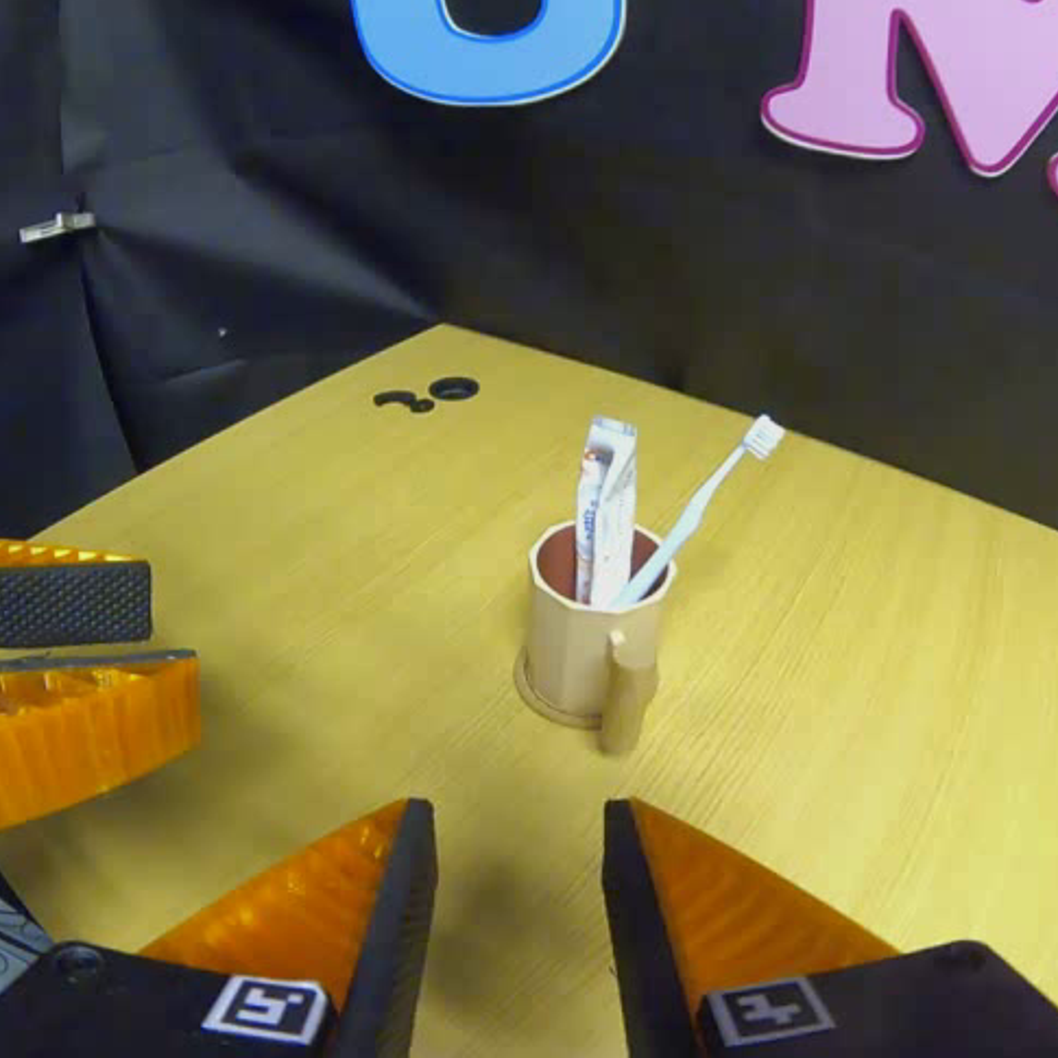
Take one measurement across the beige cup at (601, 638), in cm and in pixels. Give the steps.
Physical size ≈ 7.0 cm
Endpoints: (529, 625), (656, 649)
Size in pixels = √((656 − 529)² + (649 − 625)²) = 129 px
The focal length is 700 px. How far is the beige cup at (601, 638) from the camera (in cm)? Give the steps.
Depth = focal length × physical size ÷ size in pixels = 700 × 7.0 ÷ 129 = 38.0 cm
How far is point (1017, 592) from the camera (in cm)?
46.3
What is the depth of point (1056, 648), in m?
0.41
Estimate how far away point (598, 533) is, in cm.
36.7
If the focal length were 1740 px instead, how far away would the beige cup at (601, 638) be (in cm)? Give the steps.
Depth = focal length × physical size ÷ size in pixels = 1740 × 7.0 ÷ 129 = 94.4 cm
